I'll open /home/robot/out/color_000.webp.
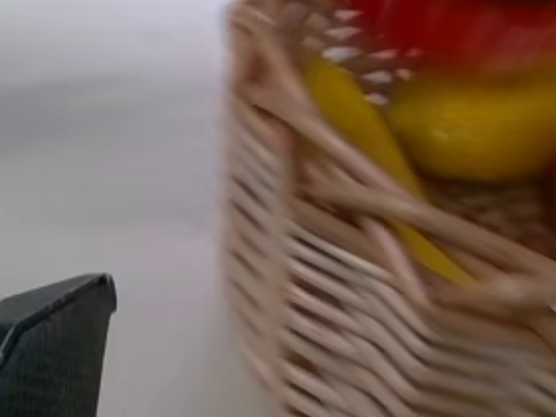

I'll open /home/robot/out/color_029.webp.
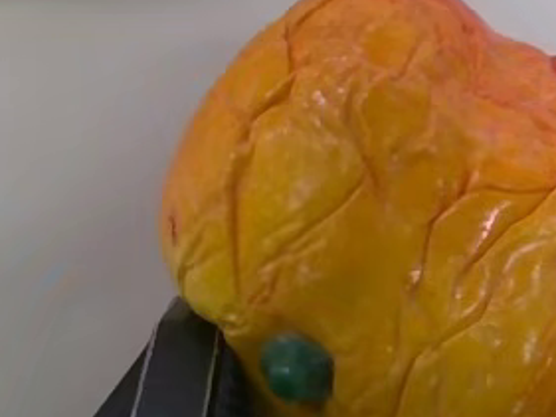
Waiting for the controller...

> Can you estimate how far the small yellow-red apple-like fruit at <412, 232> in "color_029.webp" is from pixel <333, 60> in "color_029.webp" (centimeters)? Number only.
1.9
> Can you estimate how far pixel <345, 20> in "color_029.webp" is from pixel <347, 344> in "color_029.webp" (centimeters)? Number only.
3.3
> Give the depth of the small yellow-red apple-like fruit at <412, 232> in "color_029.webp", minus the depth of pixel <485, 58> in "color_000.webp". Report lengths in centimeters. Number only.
-9.7
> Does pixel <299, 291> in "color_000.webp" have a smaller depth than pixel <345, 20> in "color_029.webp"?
No
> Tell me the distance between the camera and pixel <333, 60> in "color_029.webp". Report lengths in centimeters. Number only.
7.6
